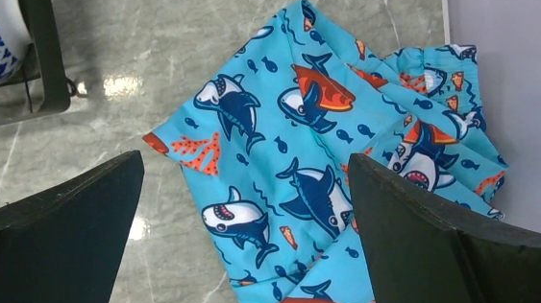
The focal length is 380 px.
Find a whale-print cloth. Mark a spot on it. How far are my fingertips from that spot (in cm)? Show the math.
Where the fingertips would meet: pixel (242, 160), depth ≈ 14.9 cm
Whale-print cloth: pixel (262, 142), depth ≈ 35.4 cm
Forward = object depth − fingertip depth = 35.4 − 14.9 = 20.5 cm
Right of the fingertips ≈ 1.2 cm
Down from the fingertips ≈ 0.8 cm
Total distance = √(forward² + right² + down²) = √(20.5² + 1.2² + 0.8²) = 20.6 cm
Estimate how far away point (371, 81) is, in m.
0.32
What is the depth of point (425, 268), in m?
0.08
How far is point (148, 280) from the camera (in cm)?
36.3
